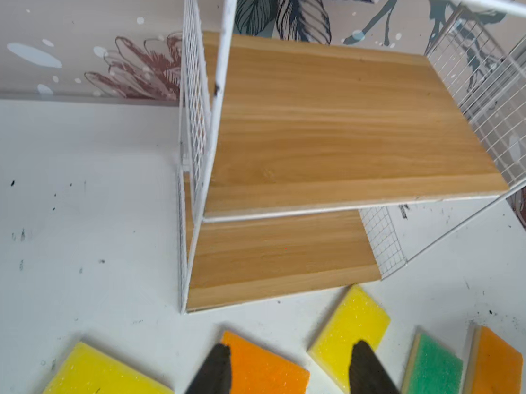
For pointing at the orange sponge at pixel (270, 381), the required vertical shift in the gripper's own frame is down.
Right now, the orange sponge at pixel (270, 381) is 33.5 cm from the gripper tips.
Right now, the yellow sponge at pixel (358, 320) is 39.1 cm from the gripper tips.
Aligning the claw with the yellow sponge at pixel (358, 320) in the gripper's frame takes 10.1 cm to the right and 28.4 cm down.
